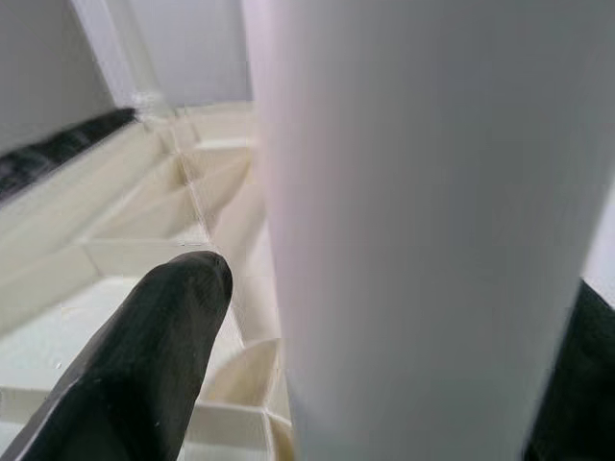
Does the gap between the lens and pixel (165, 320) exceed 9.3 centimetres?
Nope.
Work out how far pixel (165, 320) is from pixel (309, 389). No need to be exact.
Approx. 3 centimetres.
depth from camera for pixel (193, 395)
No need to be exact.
Approx. 7 centimetres.
